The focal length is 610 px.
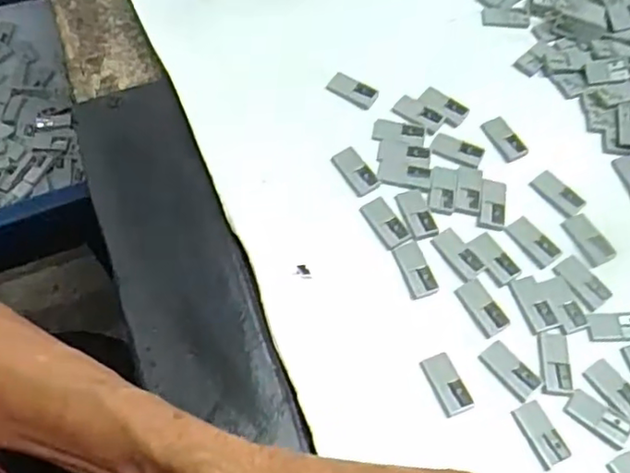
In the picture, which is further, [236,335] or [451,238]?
[451,238]

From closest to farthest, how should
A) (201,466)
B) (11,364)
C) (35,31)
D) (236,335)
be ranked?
1. (201,466)
2. (11,364)
3. (236,335)
4. (35,31)

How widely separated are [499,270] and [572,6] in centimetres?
18.2

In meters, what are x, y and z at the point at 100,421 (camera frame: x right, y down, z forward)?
(-0.072, 0.063, 0.207)

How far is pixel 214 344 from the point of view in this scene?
270mm

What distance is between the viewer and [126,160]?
1.020 ft

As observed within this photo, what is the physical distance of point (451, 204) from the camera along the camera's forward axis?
0.316 metres

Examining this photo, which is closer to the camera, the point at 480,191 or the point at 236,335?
the point at 236,335

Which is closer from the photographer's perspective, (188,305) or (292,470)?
(292,470)

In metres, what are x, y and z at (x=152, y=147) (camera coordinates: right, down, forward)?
(-0.083, -0.046, 0.313)

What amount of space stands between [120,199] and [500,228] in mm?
191

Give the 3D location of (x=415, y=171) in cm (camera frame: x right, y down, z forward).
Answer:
(5.3, -3.4, 32.4)

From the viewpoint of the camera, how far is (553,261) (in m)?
0.305

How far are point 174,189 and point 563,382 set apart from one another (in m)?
0.204

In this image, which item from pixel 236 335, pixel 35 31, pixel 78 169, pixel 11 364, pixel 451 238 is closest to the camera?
pixel 11 364

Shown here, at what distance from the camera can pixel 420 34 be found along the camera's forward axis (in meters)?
0.498

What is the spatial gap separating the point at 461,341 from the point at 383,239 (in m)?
0.062

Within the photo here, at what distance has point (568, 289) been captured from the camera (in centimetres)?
29.7

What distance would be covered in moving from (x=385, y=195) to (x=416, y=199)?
16 millimetres

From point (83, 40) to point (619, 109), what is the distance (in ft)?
1.032

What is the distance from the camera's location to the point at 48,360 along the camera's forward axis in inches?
8.84

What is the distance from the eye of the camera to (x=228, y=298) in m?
0.279

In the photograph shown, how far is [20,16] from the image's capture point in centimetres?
60.0
